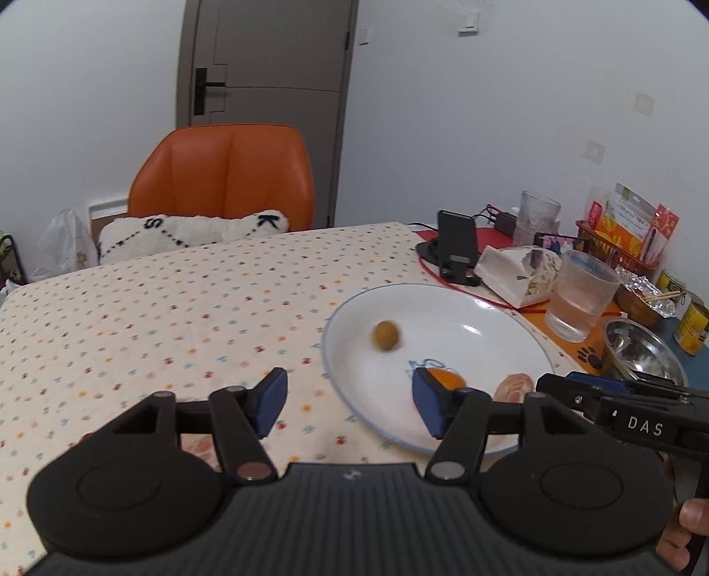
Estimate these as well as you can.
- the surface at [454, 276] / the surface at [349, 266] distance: 14.4 cm
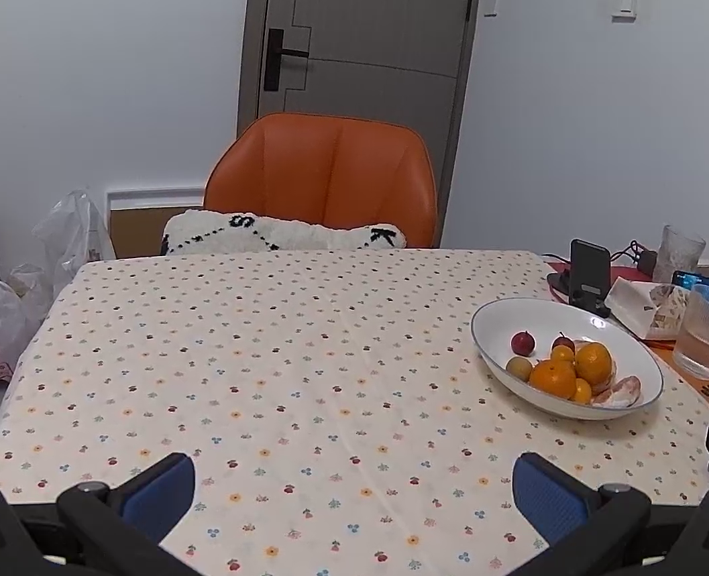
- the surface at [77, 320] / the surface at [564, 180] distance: 134.4 cm
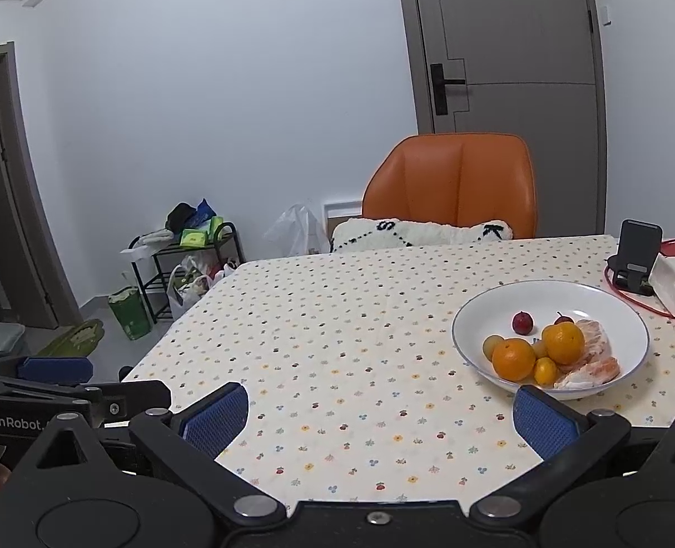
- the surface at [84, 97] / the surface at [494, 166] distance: 236.8 cm
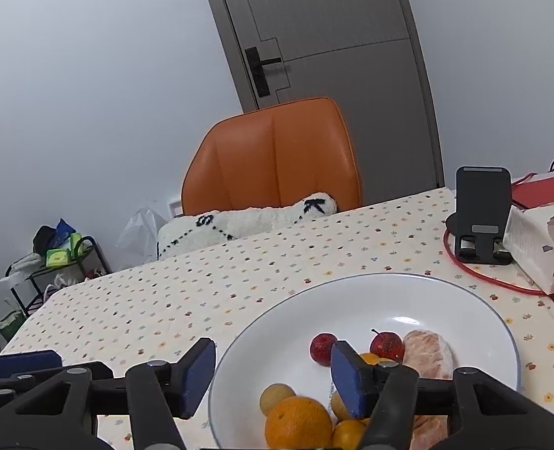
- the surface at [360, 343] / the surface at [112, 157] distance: 174.9 cm
